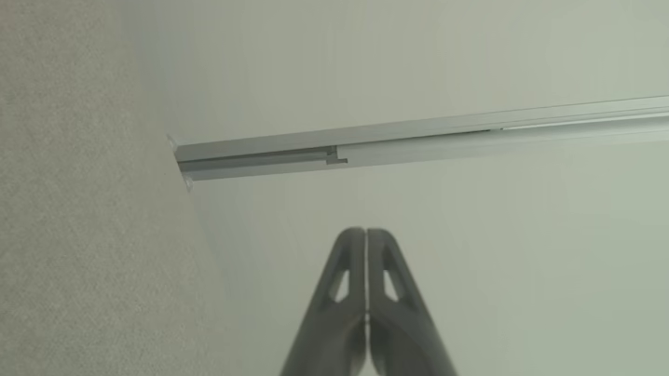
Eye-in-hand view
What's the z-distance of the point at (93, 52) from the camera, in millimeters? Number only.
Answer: 299
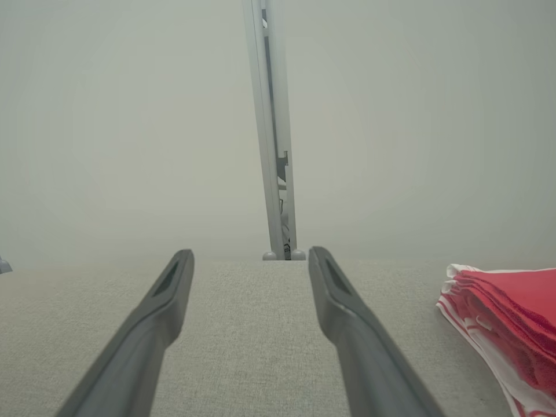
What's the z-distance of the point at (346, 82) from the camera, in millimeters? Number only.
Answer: 616
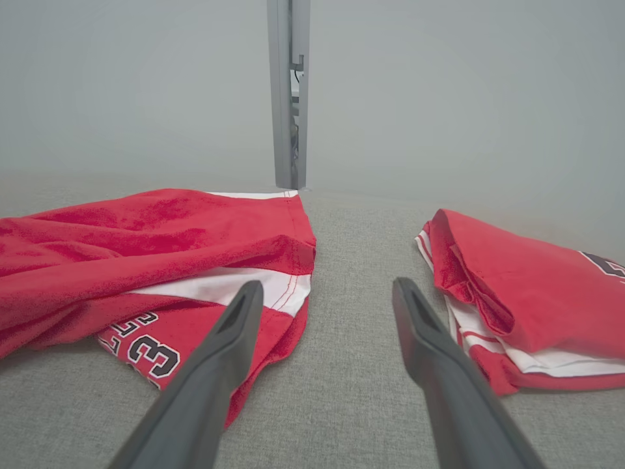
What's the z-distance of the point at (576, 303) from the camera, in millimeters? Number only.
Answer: 210
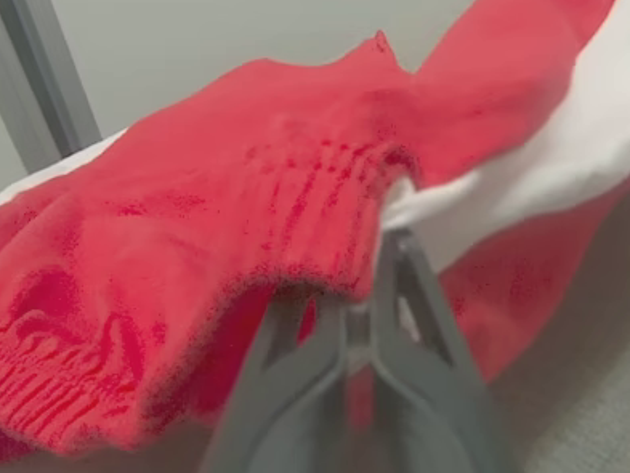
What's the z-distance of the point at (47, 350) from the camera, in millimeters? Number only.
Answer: 166
